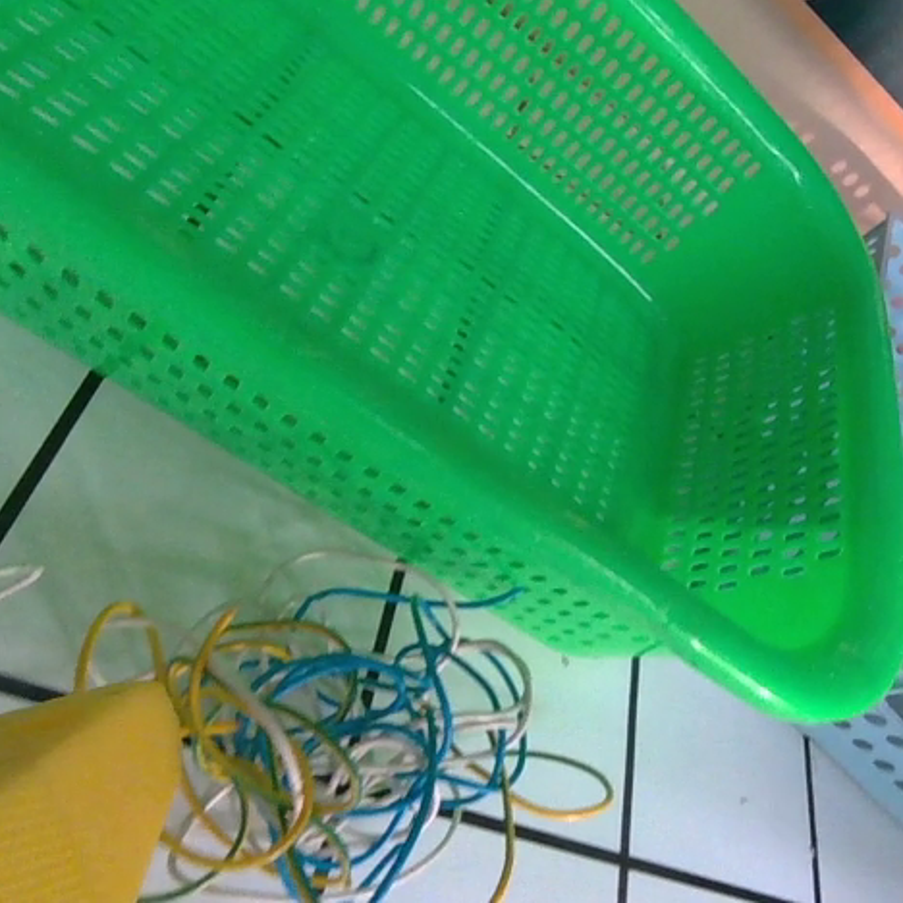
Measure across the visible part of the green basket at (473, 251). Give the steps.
Real span ≈ 27.7 cm
Edges: (66, 349), (888, 349)
Span in pixels = 888 - 66 = 822 px
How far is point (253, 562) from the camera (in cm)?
21.0
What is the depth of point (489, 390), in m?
0.29
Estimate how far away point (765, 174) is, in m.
0.34
